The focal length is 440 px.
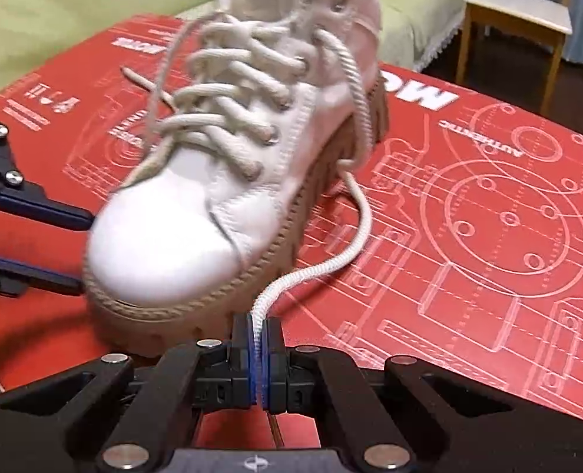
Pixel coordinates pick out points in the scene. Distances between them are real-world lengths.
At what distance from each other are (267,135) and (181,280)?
7.2cm

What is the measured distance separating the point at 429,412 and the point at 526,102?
1.907 metres

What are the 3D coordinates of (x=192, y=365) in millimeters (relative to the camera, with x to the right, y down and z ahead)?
(-22, 29, 95)

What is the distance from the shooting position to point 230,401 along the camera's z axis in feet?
0.333

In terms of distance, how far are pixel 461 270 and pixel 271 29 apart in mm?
159

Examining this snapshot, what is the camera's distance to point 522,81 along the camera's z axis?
171.2 centimetres

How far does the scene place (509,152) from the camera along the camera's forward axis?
0.967 feet

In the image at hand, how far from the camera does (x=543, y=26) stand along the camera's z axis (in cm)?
120.1

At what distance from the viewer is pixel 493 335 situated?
203mm

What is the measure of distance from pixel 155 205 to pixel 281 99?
0.073 meters

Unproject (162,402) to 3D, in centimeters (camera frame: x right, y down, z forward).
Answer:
(-2.3, 3.1, 7.4)

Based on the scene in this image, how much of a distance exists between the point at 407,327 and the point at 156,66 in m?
0.357

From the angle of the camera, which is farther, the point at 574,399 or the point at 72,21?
the point at 72,21

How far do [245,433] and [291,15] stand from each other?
187 millimetres

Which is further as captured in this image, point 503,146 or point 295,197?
point 503,146

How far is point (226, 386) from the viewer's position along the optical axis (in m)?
0.100

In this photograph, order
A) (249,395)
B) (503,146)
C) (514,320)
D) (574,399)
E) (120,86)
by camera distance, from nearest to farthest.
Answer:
(249,395)
(574,399)
(514,320)
(503,146)
(120,86)

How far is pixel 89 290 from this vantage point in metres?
0.185

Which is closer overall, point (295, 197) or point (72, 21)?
point (295, 197)

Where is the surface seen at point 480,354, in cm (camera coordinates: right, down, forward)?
(9.3, 5.8, 19.7)

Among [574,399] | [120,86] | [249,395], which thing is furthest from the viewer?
[120,86]

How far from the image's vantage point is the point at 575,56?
1828mm

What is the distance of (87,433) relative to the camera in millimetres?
63
